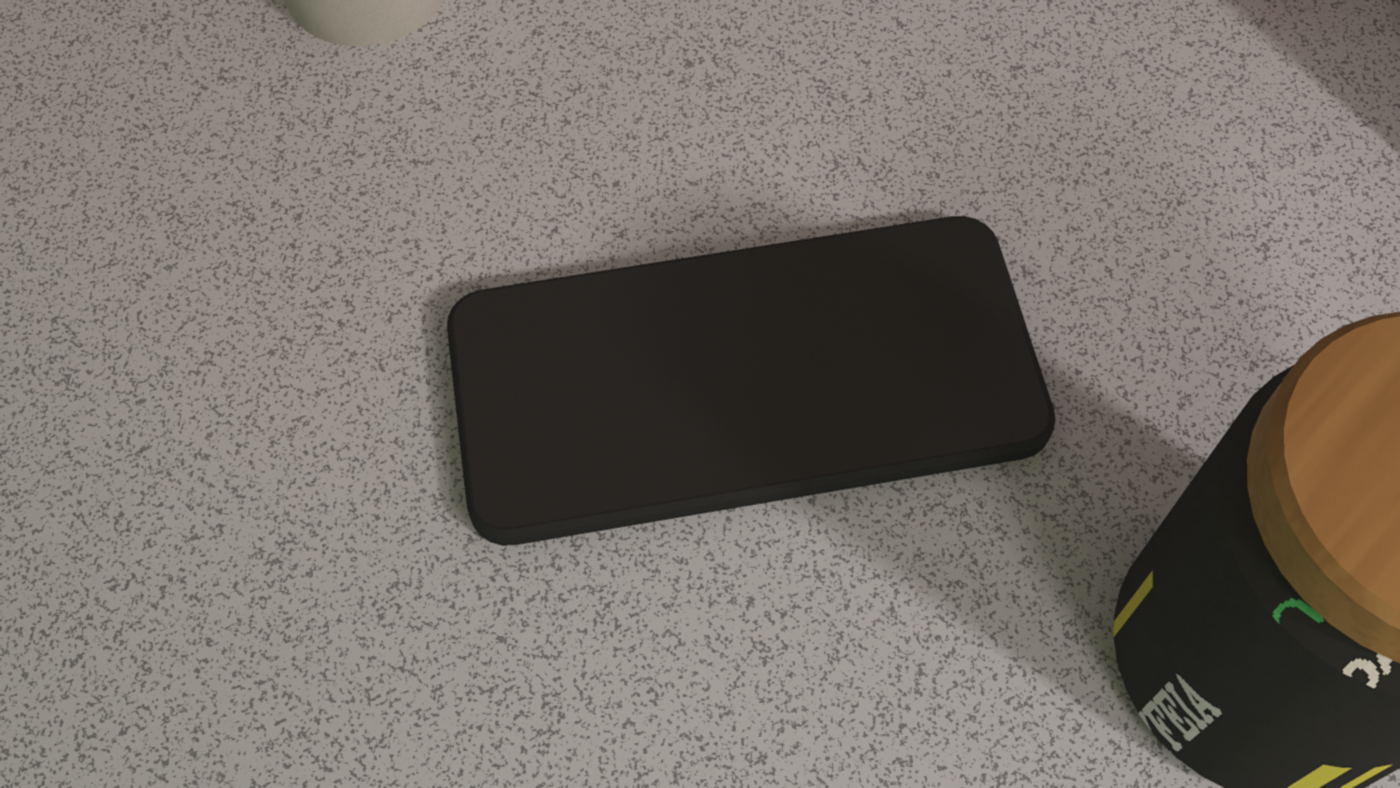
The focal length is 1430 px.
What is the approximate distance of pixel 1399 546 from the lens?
0.23 m

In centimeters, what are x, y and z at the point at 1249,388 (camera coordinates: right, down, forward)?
(14.1, -0.1, 36.7)

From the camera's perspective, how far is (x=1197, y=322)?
1.235ft

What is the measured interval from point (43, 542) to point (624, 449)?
14.5 cm

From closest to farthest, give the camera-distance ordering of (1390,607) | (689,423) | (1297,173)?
(1390,607), (689,423), (1297,173)

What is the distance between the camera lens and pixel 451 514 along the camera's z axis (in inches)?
13.90

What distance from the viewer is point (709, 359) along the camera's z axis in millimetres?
363

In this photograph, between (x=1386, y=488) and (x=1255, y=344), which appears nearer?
(x=1386, y=488)

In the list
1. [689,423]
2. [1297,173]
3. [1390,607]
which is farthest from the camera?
[1297,173]

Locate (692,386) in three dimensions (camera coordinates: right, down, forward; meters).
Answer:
(-0.002, -0.002, 0.360)

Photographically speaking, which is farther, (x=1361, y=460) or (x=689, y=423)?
(x=689, y=423)

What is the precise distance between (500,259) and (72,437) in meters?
0.12

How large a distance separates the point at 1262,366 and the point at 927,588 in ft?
0.36

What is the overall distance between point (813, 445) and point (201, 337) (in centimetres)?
16.4

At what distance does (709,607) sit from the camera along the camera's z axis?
1.119 ft

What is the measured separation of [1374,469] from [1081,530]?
112 mm

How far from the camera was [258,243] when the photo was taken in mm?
391

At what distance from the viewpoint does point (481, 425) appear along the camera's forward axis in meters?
0.35

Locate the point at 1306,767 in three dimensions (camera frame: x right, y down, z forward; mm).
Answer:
(122, 75, 286)

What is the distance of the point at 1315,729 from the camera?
268 mm

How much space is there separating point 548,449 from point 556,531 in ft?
0.07

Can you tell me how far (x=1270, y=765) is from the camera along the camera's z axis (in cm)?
29.2
